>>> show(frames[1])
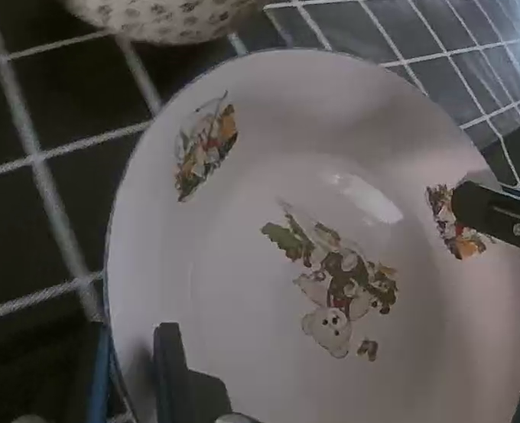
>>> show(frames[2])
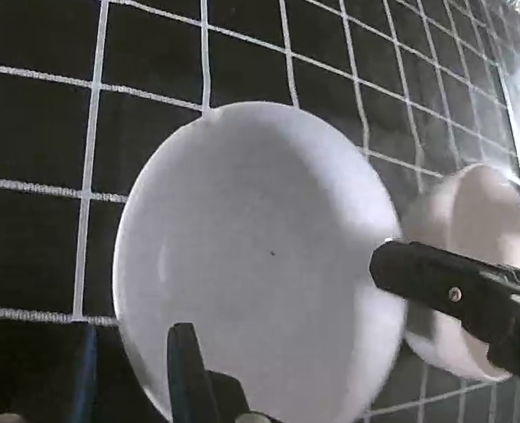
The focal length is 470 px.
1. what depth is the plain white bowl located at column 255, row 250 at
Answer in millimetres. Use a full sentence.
Relative to the camera, the plain white bowl located at column 255, row 250 sits at a depth of 159 mm.
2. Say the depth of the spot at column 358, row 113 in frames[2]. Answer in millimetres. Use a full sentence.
Looking through the camera, the spot at column 358, row 113 in frames[2] is about 275 mm away.
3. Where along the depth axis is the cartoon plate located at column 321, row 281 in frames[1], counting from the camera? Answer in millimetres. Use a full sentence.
The camera sees the cartoon plate located at column 321, row 281 in frames[1] at a depth of 171 mm.
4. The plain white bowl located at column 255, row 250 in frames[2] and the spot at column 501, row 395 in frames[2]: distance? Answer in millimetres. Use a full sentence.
Taking depth into account, the plain white bowl located at column 255, row 250 in frames[2] and the spot at column 501, row 395 in frames[2] are 304 mm apart.
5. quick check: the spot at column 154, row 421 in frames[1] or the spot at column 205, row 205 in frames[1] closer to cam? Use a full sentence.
For the spot at column 154, row 421 in frames[1] versus the spot at column 205, row 205 in frames[1], closer to the camera is the spot at column 154, row 421 in frames[1].
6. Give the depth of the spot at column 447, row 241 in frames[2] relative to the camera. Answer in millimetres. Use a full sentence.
The distance between the camera and the spot at column 447, row 241 in frames[2] comes out to 202 mm.
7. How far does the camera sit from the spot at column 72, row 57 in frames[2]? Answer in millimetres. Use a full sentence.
The camera sees the spot at column 72, row 57 in frames[2] at a depth of 180 mm.
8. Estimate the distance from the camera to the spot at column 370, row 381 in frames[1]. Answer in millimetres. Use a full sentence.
The spot at column 370, row 381 in frames[1] has a depth from the camera of 166 mm.
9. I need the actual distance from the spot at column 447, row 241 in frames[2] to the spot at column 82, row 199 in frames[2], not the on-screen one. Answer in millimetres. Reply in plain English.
Straight-line distance, the spot at column 447, row 241 in frames[2] to the spot at column 82, row 199 in frames[2]: 159 mm.
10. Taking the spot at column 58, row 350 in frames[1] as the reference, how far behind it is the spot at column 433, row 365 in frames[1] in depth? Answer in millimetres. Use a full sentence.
From the viewpoint, the spot at column 433, row 365 in frames[1] is farther than the spot at column 58, row 350 in frames[1] by approximately 43 mm.
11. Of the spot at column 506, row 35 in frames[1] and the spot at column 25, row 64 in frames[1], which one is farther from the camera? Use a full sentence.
Ranking the spot at column 25, row 64 in frames[1] and the spot at column 506, row 35 in frames[1] by depth, the farther comes out as the spot at column 506, row 35 in frames[1].
